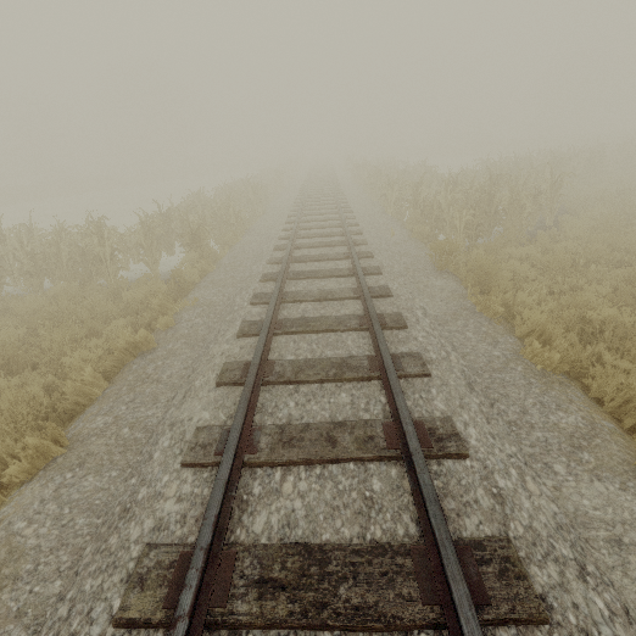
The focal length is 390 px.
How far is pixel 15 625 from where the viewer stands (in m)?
2.60

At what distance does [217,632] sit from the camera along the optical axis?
2.38 metres

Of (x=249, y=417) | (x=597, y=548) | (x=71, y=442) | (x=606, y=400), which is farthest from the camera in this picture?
(x=606, y=400)

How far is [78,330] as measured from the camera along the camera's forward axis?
21.8 ft

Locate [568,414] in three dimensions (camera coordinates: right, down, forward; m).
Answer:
(2.53, 0.96, 4.13)

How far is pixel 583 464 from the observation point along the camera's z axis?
3.53m

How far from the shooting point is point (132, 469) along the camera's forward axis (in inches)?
147

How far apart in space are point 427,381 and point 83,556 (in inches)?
138

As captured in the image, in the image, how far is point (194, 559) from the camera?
2527 mm

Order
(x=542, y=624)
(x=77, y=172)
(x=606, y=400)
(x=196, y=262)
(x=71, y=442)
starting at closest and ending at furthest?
(x=542, y=624)
(x=71, y=442)
(x=606, y=400)
(x=196, y=262)
(x=77, y=172)

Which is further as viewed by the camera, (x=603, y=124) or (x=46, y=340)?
(x=603, y=124)

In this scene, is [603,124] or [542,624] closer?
[542,624]

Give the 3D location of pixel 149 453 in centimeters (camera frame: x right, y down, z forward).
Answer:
(-163, 130, 381)

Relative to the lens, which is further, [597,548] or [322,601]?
[597,548]

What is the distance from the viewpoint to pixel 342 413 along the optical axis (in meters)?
4.08

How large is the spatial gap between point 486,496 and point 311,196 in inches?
704

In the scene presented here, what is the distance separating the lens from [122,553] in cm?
285
